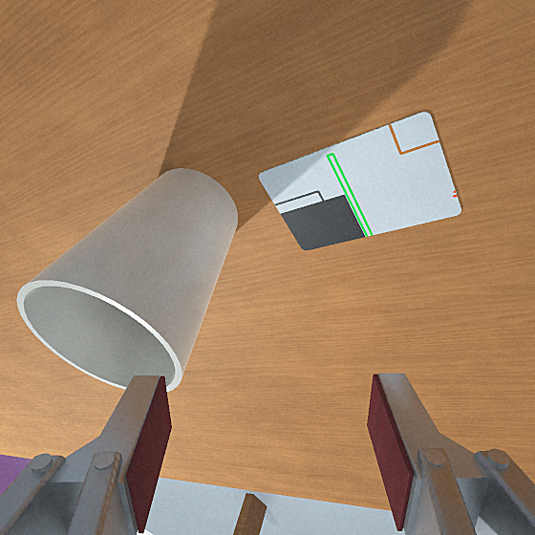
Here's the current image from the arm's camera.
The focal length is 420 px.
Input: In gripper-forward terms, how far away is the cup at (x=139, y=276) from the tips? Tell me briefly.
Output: 4.0 cm from the fingertips.
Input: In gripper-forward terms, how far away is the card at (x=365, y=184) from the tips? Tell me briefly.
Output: 9.2 cm from the fingertips.
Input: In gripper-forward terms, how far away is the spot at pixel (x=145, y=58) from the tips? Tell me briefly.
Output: 10.6 cm from the fingertips.
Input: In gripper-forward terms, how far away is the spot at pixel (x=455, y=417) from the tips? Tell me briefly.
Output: 12.9 cm from the fingertips.
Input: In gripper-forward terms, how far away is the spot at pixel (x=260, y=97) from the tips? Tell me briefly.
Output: 9.5 cm from the fingertips.
